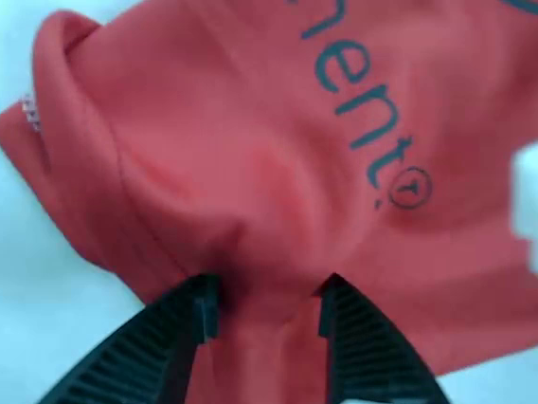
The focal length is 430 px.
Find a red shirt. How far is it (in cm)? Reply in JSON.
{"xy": [248, 142], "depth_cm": 11.7}
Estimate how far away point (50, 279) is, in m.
0.136
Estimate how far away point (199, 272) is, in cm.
13.3
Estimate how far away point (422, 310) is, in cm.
14.1
